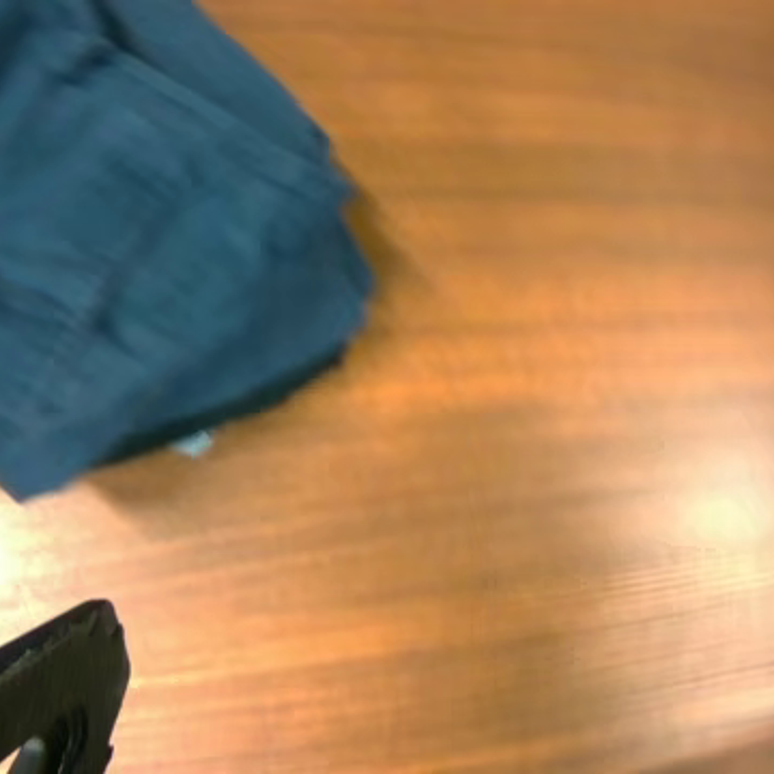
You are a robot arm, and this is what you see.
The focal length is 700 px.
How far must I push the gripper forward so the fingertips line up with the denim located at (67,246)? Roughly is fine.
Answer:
roughly 9 in
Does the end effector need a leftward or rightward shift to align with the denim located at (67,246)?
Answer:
left
